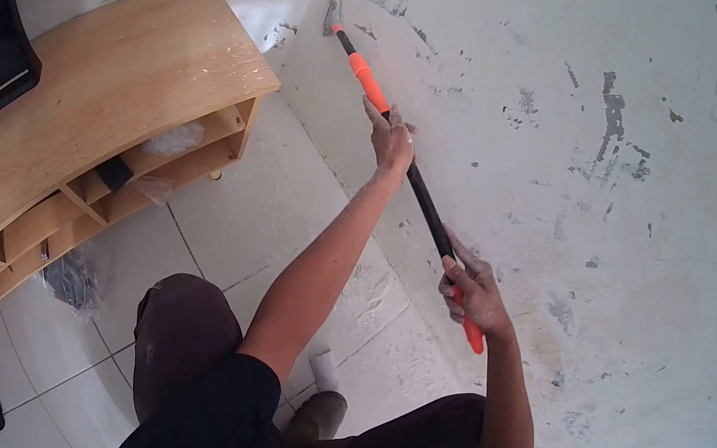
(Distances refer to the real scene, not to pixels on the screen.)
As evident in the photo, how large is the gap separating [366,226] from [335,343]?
0.412 meters

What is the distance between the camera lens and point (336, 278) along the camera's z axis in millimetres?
368

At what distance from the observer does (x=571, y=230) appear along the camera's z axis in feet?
1.277

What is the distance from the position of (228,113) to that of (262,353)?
376 millimetres

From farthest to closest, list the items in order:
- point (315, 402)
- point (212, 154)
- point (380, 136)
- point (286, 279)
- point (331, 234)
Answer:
point (315, 402)
point (212, 154)
point (380, 136)
point (331, 234)
point (286, 279)

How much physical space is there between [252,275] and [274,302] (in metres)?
0.349

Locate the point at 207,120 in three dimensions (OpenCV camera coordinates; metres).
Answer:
(-0.241, -0.165, 0.404)

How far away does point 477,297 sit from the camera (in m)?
0.368

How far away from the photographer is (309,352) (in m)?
0.638

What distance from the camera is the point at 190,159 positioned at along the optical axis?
0.476 m

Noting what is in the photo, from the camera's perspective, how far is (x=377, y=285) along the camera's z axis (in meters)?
0.780

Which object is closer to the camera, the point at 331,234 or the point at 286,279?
the point at 286,279

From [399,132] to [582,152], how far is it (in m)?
0.288

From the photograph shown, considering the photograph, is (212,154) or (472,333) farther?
(212,154)

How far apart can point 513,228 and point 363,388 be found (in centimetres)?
53.2

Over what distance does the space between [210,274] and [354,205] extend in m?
0.406

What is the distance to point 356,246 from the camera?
1.274ft

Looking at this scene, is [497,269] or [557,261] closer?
[557,261]

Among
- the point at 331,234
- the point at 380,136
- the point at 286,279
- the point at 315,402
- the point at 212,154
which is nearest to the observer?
the point at 286,279

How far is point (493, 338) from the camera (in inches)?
14.29

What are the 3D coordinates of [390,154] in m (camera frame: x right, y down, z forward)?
(0.047, -0.101, 0.417)

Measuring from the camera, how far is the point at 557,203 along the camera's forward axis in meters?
0.394

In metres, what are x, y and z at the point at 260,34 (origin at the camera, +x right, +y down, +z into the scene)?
(-0.228, -0.452, 0.562)
